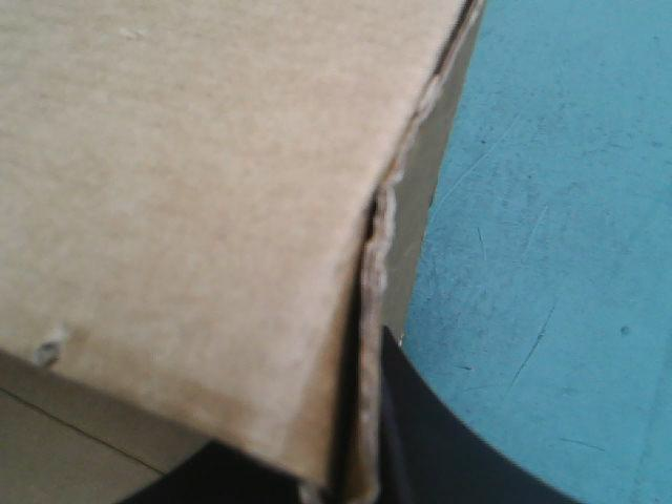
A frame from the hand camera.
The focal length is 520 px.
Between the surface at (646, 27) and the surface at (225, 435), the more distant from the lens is the surface at (646, 27).
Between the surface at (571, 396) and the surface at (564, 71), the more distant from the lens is the surface at (564, 71).
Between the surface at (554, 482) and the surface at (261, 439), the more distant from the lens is the surface at (554, 482).
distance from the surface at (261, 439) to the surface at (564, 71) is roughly 28.5 centimeters
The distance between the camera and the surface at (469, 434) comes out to 7.7 centimeters.
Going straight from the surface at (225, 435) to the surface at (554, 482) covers 19.7 centimeters.
